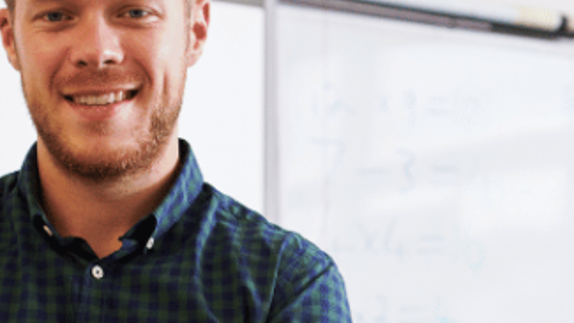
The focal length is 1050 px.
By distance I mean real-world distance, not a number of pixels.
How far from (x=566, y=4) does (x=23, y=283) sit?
186 centimetres

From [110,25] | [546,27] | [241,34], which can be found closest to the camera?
[110,25]

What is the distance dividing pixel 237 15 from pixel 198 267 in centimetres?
103

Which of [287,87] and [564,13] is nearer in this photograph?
[287,87]

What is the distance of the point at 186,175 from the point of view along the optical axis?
116cm

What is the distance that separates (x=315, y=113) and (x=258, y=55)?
17cm

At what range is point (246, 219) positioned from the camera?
1174 mm

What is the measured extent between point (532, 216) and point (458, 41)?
44 centimetres

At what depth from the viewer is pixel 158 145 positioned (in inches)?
43.5

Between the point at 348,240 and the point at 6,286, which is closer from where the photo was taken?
the point at 6,286

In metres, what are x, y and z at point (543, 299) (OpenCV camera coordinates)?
(0.58, 0.31, 2.42)

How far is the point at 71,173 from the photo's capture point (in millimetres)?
1093

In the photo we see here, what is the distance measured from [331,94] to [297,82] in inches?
3.3

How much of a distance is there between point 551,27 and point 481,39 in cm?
20

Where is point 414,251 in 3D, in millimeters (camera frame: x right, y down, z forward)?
(268, 191, 2241)

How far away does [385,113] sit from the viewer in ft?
7.33

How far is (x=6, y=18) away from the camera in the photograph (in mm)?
1148

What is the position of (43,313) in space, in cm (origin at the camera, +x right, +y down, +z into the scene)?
(-25, 16, 107)

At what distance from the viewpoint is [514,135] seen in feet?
7.97

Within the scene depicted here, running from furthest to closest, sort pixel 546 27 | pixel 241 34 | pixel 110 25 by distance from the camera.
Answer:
pixel 546 27, pixel 241 34, pixel 110 25

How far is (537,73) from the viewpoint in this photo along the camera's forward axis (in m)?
2.48

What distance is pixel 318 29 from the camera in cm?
216

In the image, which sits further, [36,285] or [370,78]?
[370,78]
